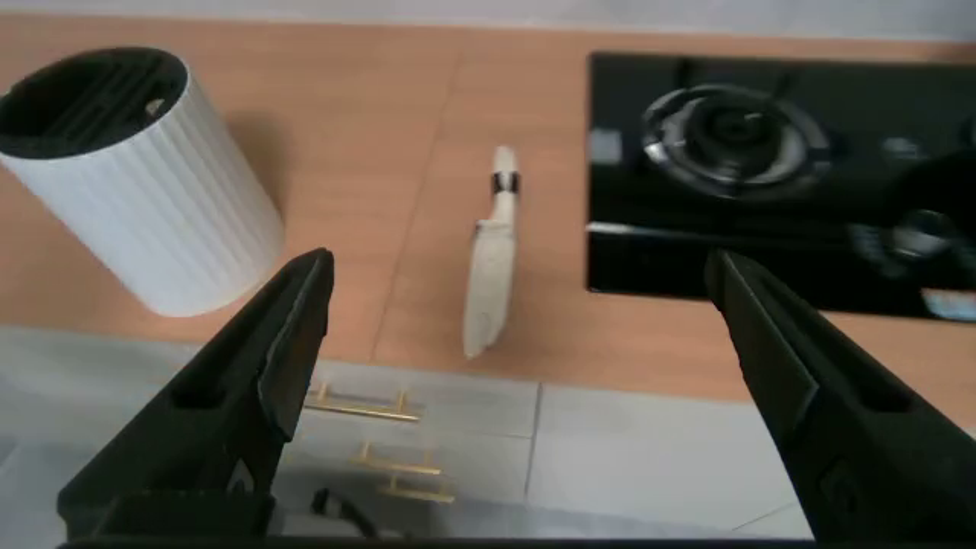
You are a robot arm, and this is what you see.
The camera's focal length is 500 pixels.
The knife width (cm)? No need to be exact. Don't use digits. Four centimetres.
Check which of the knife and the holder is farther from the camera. The knife.
